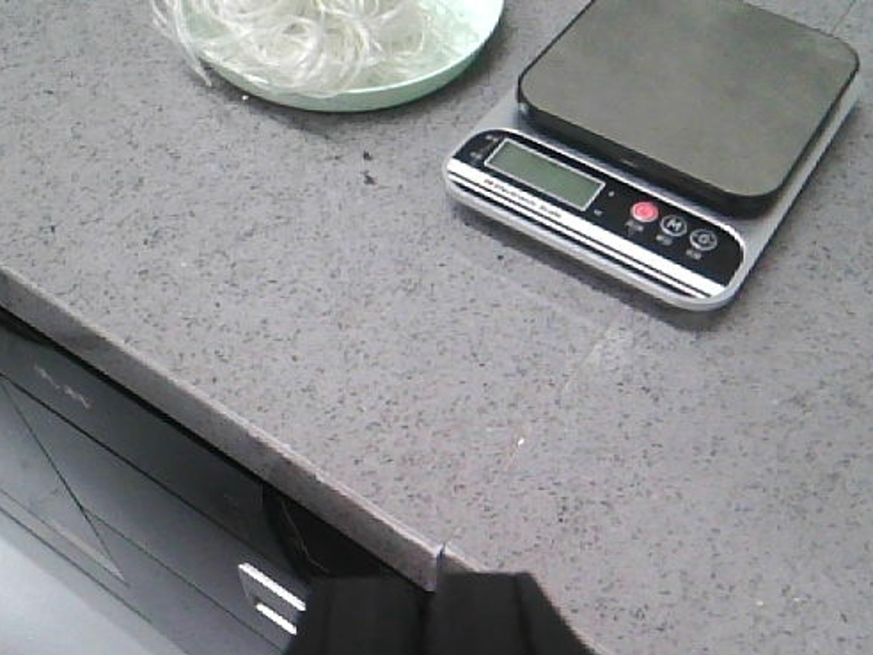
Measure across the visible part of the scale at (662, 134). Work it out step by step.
Actual size ≈ 14.2 cm
Edge pixels: (532, 62), (797, 194)
Apparent size = sqrt((797 - 532)^2 + (194 - 62)^2) = 296 px
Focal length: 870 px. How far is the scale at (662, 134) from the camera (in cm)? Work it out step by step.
Depth = focal length * actual size / apparent size = 870 * 14.2 / 296 = 41.7 cm
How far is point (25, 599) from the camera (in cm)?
114.7
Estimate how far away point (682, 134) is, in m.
0.410
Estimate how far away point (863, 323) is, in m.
0.397
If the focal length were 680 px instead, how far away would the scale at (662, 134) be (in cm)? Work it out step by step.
Depth = focal length * actual size / apparent size = 680 * 14.2 / 296 = 32.6 cm
